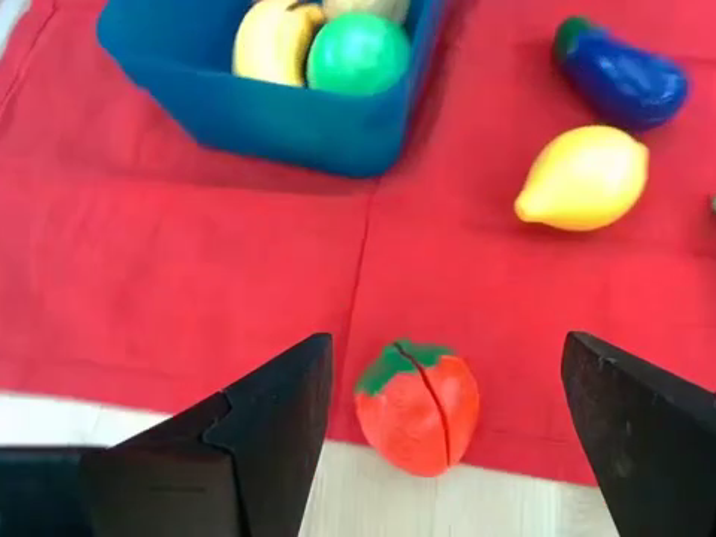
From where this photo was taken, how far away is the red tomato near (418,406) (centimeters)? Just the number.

14.8

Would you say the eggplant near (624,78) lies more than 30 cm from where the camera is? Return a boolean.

false

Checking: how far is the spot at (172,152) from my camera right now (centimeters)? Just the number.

24.7

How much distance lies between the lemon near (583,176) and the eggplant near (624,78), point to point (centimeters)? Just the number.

6.9

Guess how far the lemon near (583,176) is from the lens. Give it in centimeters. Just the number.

18.6

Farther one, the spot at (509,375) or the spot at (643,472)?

spot at (509,375)

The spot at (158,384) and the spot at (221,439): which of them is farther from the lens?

spot at (158,384)

